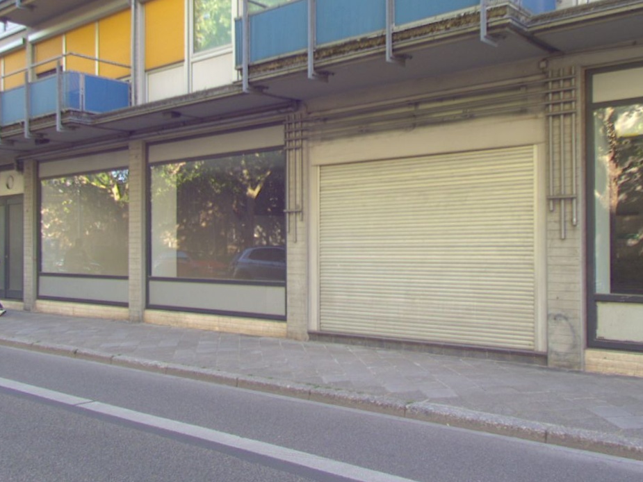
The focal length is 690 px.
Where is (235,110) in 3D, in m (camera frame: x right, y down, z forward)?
(-1.39, -2.05, 11.14)

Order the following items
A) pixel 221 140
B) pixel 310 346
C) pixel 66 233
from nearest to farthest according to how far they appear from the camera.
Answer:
pixel 310 346
pixel 221 140
pixel 66 233

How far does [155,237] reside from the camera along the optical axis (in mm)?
13060

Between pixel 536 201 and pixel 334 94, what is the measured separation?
3318mm

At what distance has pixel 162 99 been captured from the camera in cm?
1270

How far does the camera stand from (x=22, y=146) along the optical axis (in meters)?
14.5

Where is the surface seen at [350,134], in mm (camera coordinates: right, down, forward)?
(411, -1493, 10025)

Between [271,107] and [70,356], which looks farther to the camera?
[271,107]

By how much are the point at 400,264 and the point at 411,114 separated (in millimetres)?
1980

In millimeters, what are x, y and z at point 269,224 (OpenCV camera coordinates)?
(-1660, -510, 21709)

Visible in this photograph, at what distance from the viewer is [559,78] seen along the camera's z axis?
26.7 feet

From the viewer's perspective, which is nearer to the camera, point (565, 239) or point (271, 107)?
point (565, 239)

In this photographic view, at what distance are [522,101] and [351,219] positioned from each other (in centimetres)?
283

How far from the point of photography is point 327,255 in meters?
10.3

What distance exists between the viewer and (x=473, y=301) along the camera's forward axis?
8.90 m

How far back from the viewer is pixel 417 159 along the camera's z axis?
943 centimetres

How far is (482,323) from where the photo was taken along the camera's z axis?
882cm

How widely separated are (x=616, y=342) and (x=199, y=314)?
6.81 meters

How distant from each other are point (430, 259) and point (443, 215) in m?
0.59

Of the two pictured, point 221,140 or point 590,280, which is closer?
point 590,280

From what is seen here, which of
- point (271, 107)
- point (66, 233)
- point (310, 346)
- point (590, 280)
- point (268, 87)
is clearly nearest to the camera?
point (590, 280)

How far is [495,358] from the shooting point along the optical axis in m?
8.66

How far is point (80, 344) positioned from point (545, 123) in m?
7.44
